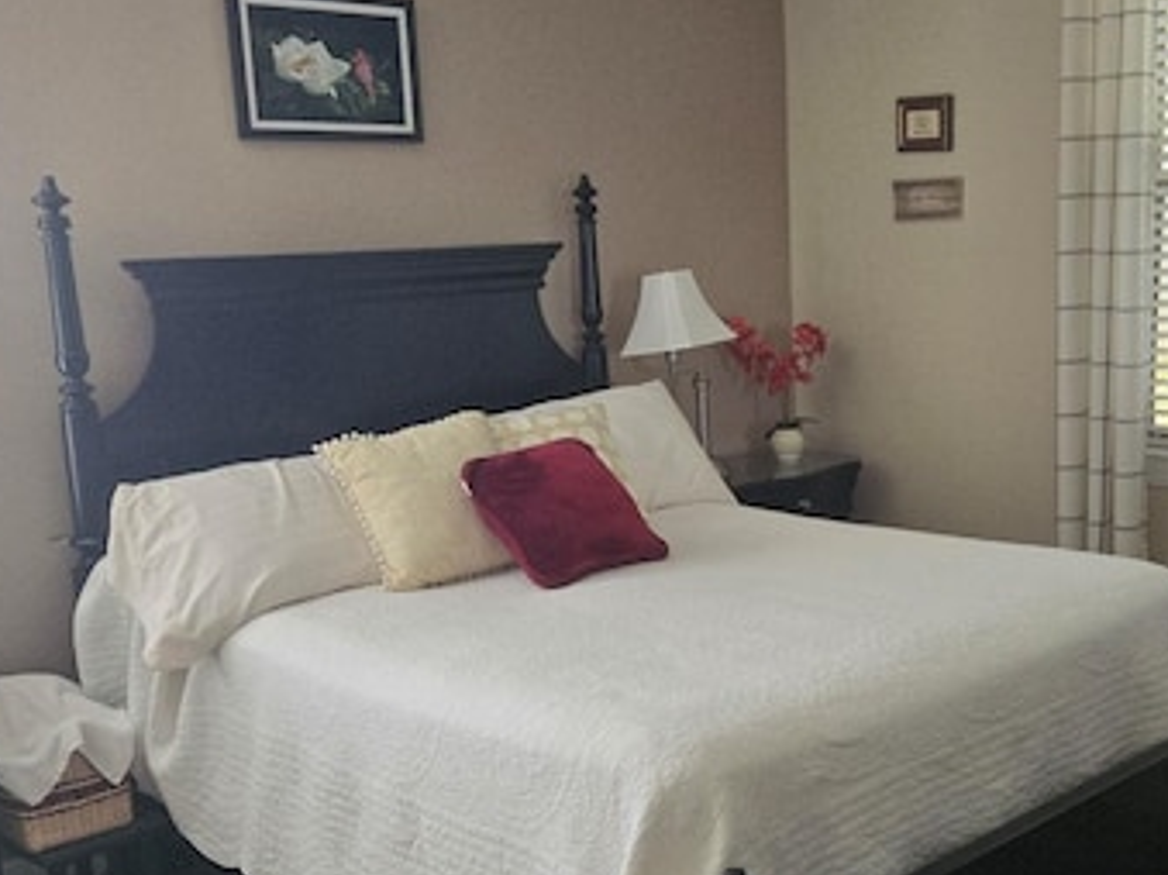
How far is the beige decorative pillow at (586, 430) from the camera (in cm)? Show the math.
Endpoints: (492, 433), (643, 491)
Actual size ~ 40.5 cm
Size in the image = sqrt((643 - 492)**2 + (491 - 433)**2) = 162 px
Focal length ~ 1440 px
Distance = focal length * actual size / size in the image = 1440 * 40.5 / 162 = 360.0 cm
